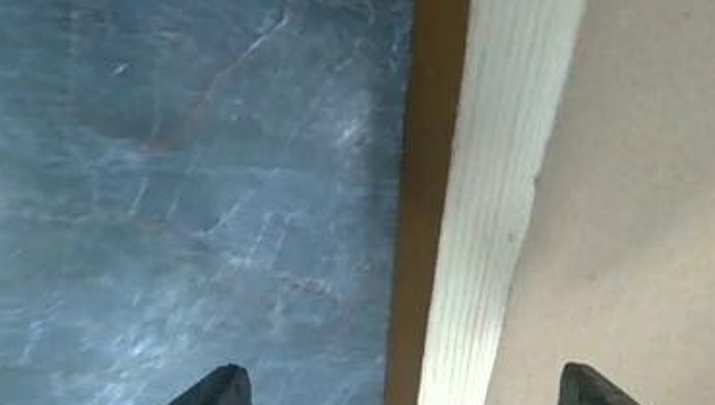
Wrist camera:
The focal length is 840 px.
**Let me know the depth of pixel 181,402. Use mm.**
122

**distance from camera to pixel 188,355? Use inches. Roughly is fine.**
6

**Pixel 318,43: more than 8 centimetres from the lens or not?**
yes

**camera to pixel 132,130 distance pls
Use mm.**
124

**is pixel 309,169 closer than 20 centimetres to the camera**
yes

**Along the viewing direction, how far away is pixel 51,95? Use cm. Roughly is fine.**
12

